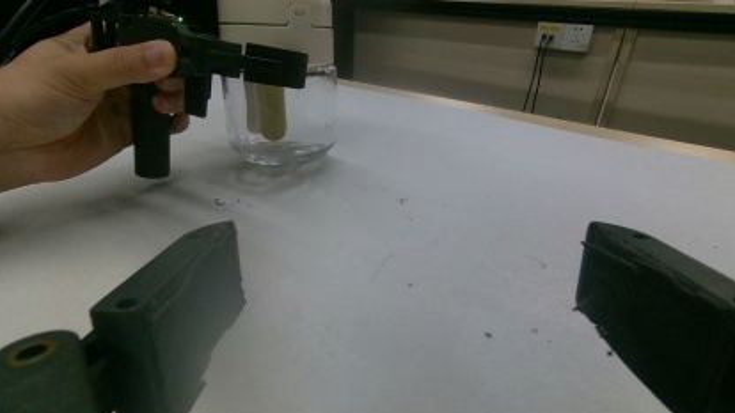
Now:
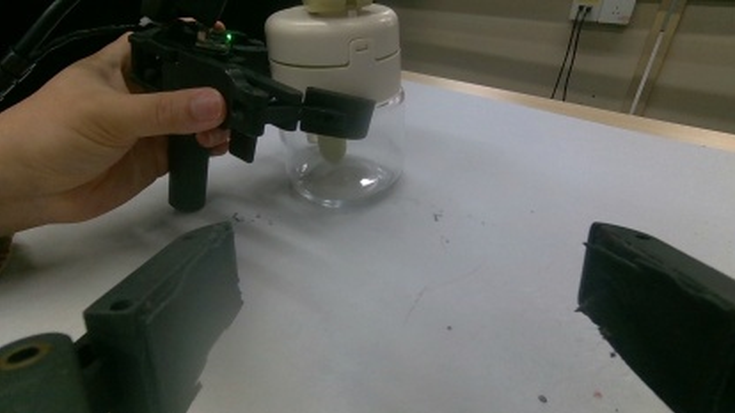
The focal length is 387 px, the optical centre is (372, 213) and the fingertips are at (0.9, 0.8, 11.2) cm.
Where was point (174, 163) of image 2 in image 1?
[137, 134]
